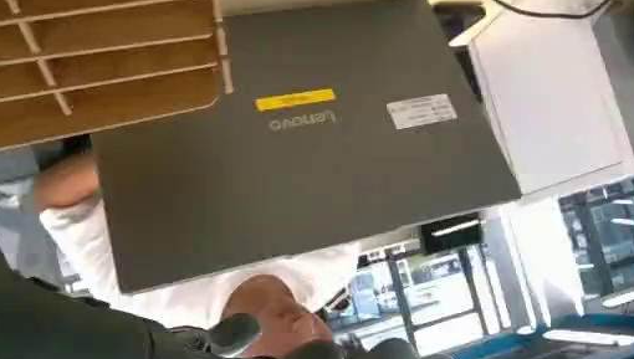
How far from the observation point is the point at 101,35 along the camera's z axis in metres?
0.309

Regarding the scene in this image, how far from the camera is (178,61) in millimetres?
336

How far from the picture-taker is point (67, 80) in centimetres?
32.3

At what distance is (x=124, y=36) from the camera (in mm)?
313

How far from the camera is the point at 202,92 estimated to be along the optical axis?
0.359m

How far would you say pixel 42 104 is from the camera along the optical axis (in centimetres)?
34.2

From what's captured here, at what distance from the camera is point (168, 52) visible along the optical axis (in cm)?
33.6

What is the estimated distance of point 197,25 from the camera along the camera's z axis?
32.4cm
